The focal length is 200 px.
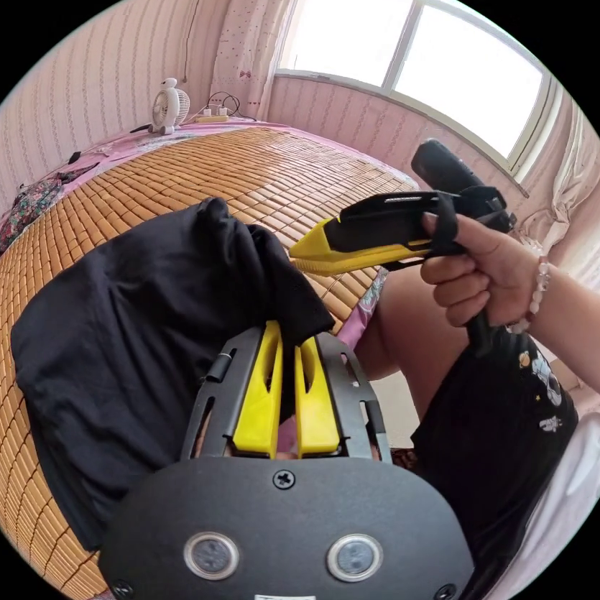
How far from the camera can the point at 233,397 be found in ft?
0.222

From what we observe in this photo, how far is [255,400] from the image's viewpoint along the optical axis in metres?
0.069

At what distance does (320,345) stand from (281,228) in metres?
0.251

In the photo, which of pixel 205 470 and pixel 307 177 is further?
pixel 307 177

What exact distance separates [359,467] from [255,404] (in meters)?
0.043

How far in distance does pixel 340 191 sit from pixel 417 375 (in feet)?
1.385

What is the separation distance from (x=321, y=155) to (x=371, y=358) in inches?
26.89

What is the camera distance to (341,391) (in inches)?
2.95

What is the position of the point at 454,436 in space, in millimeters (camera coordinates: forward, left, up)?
(137, -158, -131)

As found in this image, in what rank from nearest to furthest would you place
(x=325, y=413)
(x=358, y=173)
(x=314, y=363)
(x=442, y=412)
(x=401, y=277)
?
(x=325, y=413) < (x=314, y=363) < (x=442, y=412) < (x=401, y=277) < (x=358, y=173)

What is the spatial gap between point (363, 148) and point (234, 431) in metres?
1.644

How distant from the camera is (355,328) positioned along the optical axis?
25.7cm

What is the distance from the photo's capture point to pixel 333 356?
9.3 cm

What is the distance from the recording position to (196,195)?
32.8cm

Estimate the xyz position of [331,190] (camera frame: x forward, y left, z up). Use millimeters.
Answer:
(436, -75, 256)

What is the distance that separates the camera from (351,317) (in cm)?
25.4

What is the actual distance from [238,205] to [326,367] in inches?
13.04

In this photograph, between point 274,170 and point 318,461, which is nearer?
point 318,461

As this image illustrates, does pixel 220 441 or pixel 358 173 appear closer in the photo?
pixel 220 441

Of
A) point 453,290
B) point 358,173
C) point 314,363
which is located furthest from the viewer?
point 358,173

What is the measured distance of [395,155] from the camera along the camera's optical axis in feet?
3.566

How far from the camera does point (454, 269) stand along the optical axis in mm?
108

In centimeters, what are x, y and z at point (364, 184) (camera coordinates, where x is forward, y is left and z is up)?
(51.4, -18.5, 33.3)
